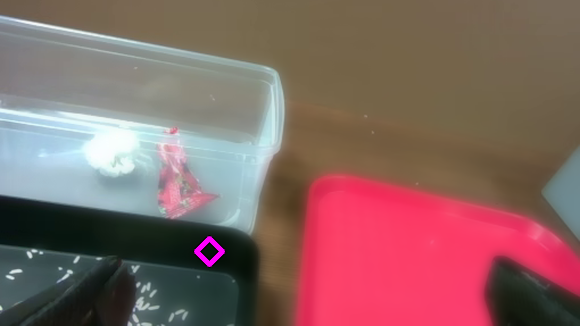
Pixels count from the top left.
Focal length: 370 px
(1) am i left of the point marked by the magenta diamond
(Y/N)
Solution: N
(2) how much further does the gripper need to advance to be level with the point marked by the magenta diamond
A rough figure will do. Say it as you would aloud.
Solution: Six inches
